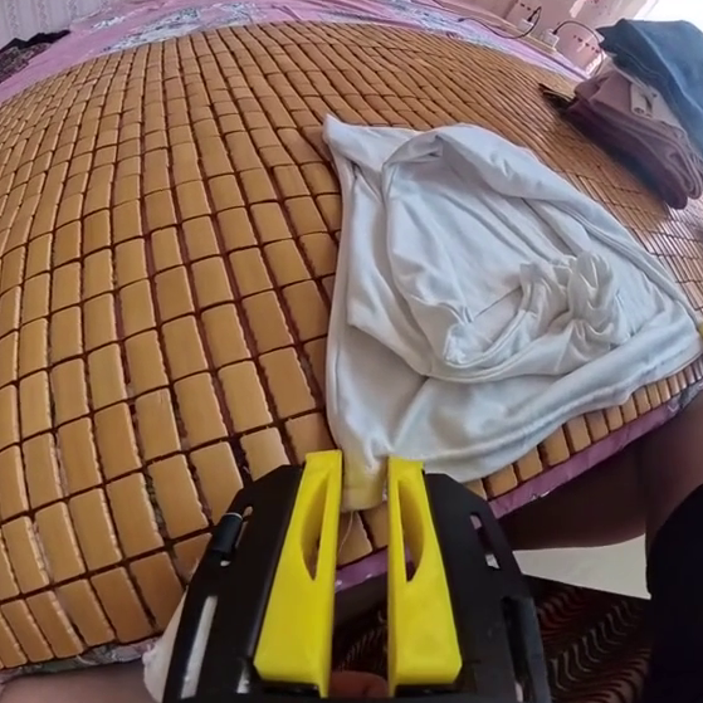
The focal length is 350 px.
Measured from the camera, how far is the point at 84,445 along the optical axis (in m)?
0.15

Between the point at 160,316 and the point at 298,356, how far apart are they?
0.08 metres

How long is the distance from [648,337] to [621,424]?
8.5cm

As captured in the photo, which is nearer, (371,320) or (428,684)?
(428,684)

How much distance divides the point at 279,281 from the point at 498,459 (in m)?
0.16

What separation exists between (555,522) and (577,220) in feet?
1.37

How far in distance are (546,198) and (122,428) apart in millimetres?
357

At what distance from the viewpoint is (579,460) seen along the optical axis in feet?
0.65

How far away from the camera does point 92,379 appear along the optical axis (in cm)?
16.4

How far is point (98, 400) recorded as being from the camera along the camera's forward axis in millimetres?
159

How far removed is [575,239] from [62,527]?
40.9 cm

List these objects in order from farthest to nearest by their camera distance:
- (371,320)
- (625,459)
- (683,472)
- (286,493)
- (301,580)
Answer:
(625,459)
(683,472)
(371,320)
(286,493)
(301,580)

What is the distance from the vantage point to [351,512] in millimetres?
155

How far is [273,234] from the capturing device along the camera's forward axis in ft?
0.74

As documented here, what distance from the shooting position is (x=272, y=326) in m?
0.19

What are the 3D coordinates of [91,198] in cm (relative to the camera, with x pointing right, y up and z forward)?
(-19.5, 13.2, 22.6)

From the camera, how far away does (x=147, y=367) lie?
0.564 ft

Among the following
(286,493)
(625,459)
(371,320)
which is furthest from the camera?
(625,459)

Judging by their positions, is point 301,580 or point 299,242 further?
point 299,242

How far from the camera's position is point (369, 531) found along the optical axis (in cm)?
15.2

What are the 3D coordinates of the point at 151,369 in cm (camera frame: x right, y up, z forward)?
(-10.4, -0.4, 17.2)

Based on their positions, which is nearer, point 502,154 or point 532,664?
point 532,664

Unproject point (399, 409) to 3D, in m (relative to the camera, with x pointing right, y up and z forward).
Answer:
(0.024, -0.029, 0.177)
